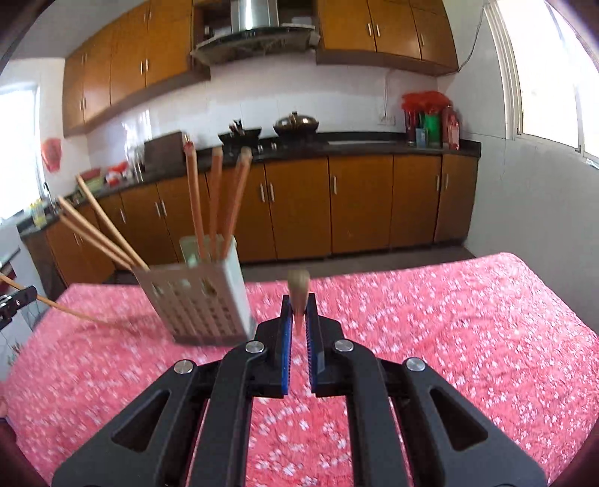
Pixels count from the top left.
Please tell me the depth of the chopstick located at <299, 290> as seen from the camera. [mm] 105 mm
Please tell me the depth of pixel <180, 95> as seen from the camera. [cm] 150.7 cm
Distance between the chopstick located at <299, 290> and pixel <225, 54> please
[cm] 188.5 cm
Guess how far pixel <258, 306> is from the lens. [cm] 36.6 cm
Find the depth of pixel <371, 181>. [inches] 53.1 in
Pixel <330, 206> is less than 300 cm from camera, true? yes
